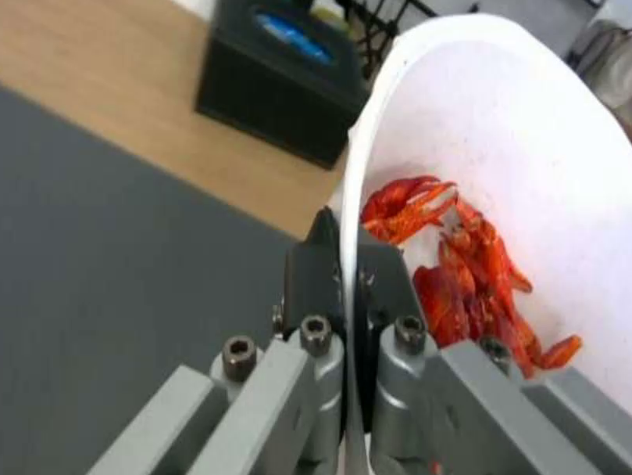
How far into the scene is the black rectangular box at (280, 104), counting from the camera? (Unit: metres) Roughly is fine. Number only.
0.49
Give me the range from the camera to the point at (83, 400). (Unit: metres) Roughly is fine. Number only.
0.28
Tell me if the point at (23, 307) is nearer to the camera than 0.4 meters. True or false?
True.
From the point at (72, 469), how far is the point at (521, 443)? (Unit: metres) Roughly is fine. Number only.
0.31
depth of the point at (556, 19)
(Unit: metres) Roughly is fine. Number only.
2.91
